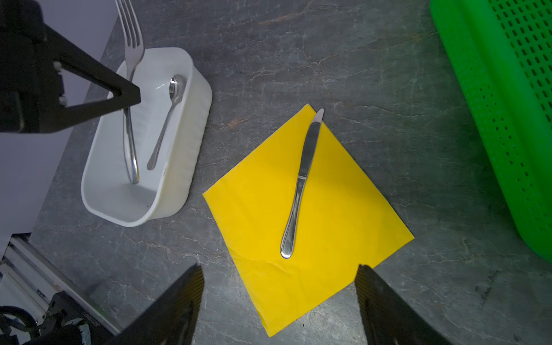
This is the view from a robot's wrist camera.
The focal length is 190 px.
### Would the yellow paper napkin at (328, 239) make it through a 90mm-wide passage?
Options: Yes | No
No

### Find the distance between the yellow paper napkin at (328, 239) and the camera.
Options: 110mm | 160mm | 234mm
234mm

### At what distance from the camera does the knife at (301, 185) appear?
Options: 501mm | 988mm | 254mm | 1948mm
254mm

